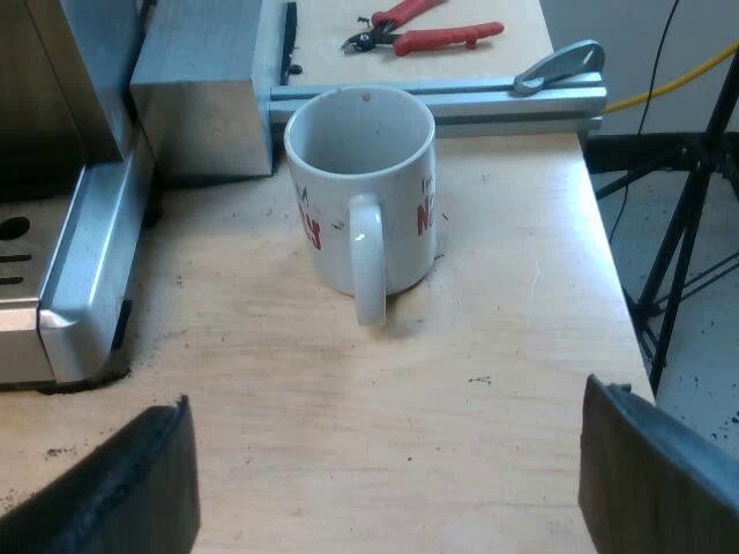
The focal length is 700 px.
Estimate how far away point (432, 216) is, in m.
0.41
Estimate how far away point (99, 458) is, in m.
0.09
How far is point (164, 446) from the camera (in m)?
0.09
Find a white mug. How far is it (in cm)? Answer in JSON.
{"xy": [360, 208], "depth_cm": 36.0}
